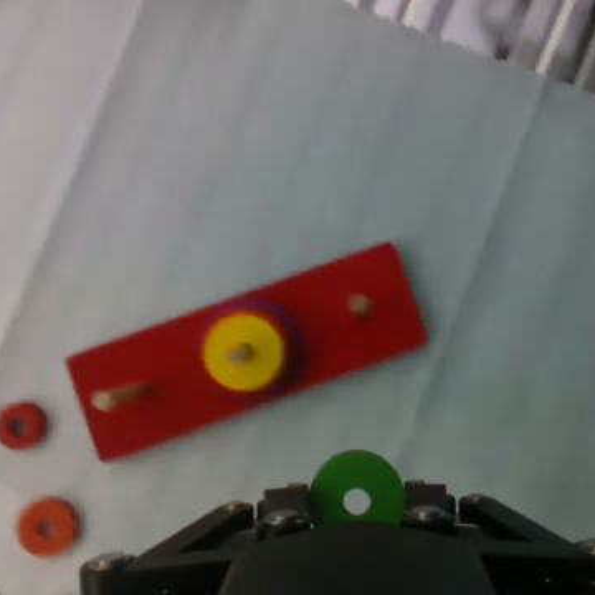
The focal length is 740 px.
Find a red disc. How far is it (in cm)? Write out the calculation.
Location: (20, 427)
Edges: (21, 402), (21, 448)
Size in pixels = 448 - 402 = 46 px
Physical size ~ 2.0 cm
Distance from the camera = focal length * physical size / size in pixels = 740 * 2.0 / 46 = 32.2 cm
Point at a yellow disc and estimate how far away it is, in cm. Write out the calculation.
Location: (243, 346)
Edges: (204, 352), (286, 352)
Size in pixels = 286 - 204 = 82 px
Physical size ~ 3.5 cm
Distance from the camera = focal length * physical size / size in pixels = 740 * 3.5 / 82 = 31.6 cm
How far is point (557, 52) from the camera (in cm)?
34.6
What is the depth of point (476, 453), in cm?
33.2
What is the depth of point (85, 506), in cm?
33.0
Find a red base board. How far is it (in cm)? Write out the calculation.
Location: (342, 341)
Edges: (83, 411), (410, 293)
Size in pixels = sqrt((410 - 83)**2 + (411 - 293)**2) = 348 px
Physical size ~ 15.2 cm
Distance from the camera = focal length * physical size / size in pixels = 740 * 15.2 / 348 = 32.3 cm
